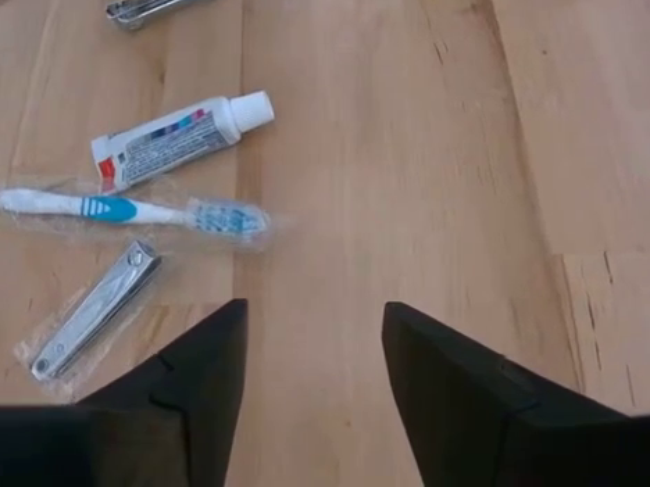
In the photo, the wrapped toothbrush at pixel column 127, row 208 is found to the left of the gripper.
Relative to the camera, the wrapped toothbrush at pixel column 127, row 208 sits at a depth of 23 cm.
